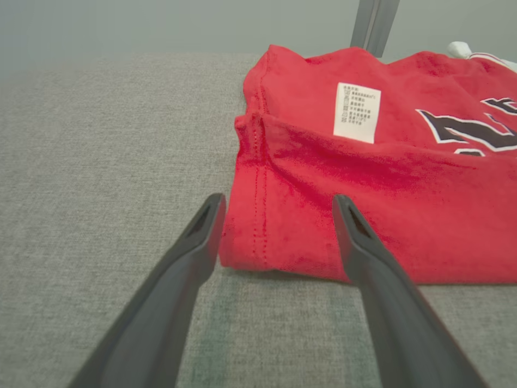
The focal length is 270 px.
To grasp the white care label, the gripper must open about 2.5 cm.
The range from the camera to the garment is 15.5 cm.
